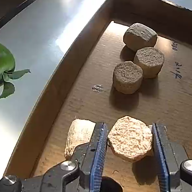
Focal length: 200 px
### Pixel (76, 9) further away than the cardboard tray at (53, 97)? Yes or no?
Yes

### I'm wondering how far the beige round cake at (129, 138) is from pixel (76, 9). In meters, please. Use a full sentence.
Measured point to point, pixel (76, 9) and the beige round cake at (129, 138) are 0.21m apart.

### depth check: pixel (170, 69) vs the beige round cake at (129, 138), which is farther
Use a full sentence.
Out of pixel (170, 69) and the beige round cake at (129, 138), the one further from the camera is pixel (170, 69).

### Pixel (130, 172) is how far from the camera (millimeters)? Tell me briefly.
Pixel (130, 172) appears at a camera distance of 151mm.

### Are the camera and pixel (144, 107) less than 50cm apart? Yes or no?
Yes

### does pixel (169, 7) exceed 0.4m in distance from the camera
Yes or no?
No

